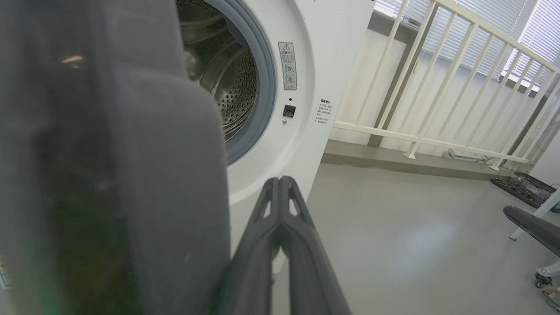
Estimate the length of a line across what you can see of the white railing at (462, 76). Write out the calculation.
True span ≈ 66.5 cm
Endpoints: (434, 146), (485, 20)
Span in the image = √((485 − 434)² + (146 − 20)²) = 136 px
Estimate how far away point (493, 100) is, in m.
1.329
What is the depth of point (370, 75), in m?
1.238
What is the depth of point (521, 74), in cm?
132.4
